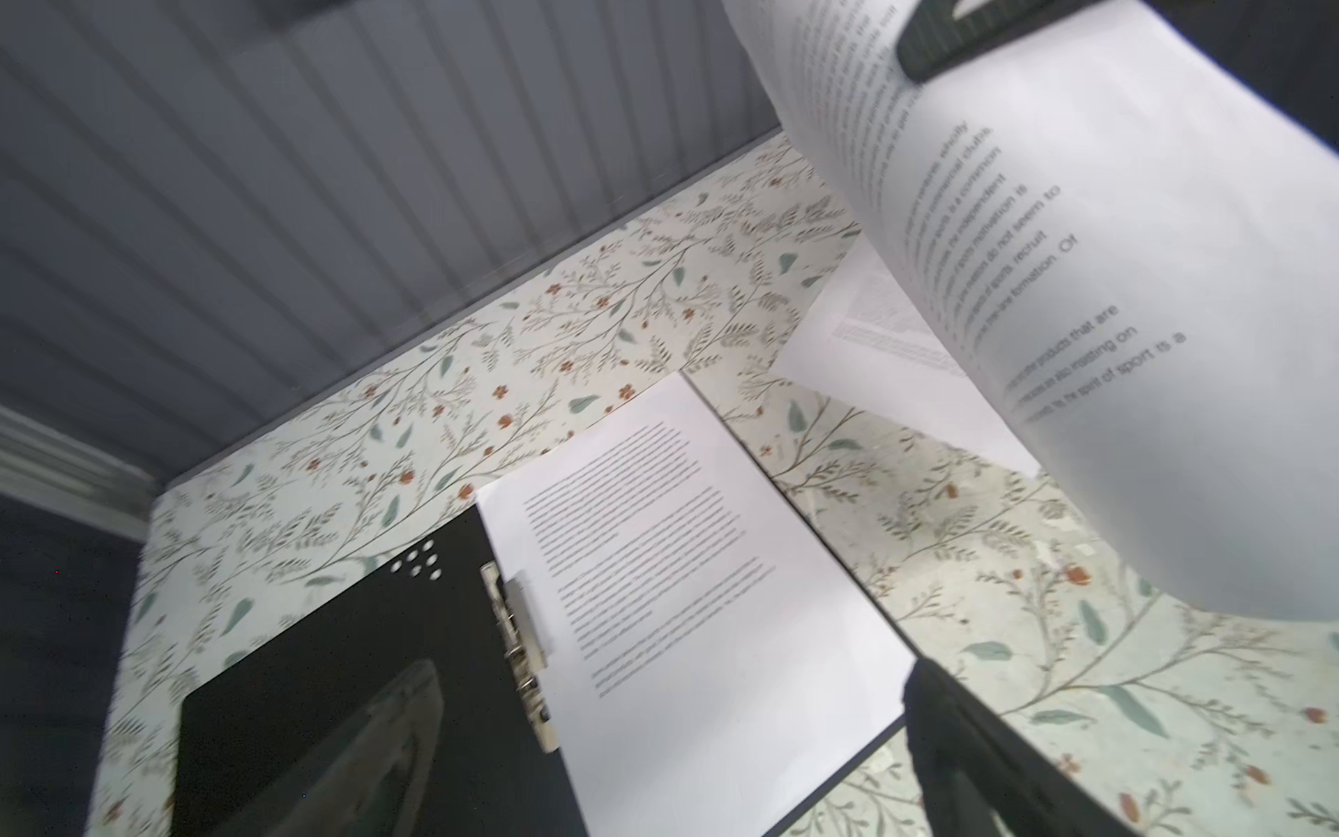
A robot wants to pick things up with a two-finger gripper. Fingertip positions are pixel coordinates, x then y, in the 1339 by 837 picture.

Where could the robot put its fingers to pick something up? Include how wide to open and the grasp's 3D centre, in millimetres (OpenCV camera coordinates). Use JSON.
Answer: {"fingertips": [[516, 642], [553, 617]], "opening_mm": 31, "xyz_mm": [-98, 143, 342]}

